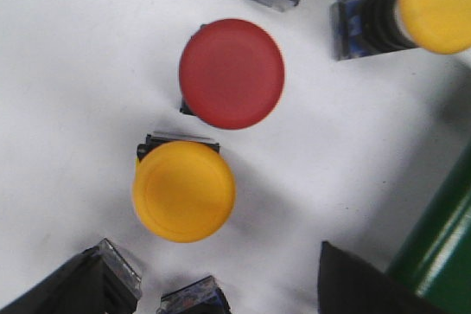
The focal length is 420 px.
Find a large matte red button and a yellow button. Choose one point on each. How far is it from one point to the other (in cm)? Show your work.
Large matte red button: pixel (232, 71), depth ≈ 14.9 cm
Yellow button: pixel (184, 184), depth ≈ 15.5 cm
Offset in the image plane ≈ 4.3 cm
Depth offset = 15.5 - 14.9 = 0.6 cm
Distance = √(offset in the image plane² + depth offset²) = √(4.3² + 0.6²) = 4.3 cm
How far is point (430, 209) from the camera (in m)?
0.185
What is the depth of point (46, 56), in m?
0.213
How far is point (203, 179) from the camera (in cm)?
15.5
